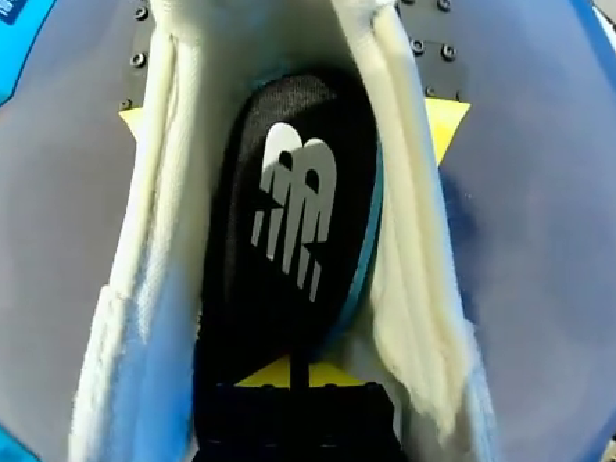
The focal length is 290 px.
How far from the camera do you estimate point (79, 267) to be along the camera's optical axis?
0.478 ft

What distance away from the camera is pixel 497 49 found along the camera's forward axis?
0.135 meters

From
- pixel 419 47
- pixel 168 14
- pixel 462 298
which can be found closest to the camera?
pixel 168 14

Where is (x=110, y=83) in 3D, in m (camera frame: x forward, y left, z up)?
(0.150, 0.136, 0.104)

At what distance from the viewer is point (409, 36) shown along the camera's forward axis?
7.3cm

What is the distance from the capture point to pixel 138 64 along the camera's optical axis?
0.073m

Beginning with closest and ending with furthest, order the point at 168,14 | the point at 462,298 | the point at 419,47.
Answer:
the point at 168,14
the point at 419,47
the point at 462,298

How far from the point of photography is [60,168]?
0.150 metres

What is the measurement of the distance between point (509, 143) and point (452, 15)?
0.310 feet

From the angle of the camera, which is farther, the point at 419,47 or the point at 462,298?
the point at 462,298

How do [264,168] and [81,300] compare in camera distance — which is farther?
[81,300]

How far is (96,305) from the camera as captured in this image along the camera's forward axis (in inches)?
5.67

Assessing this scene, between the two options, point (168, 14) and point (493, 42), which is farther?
point (493, 42)

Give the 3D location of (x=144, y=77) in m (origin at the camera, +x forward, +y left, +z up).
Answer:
(0.072, 0.050, 0.049)

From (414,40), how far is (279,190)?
0.066m

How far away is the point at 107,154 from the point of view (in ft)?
0.484

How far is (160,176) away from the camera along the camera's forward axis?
0.055 m

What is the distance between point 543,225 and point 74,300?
296mm

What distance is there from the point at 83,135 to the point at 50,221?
66 mm

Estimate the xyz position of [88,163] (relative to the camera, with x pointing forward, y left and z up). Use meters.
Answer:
(0.148, 0.143, 0.046)

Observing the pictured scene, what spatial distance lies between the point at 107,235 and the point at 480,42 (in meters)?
0.262

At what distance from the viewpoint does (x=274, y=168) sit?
9.4cm

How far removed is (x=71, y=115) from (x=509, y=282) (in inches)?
12.06
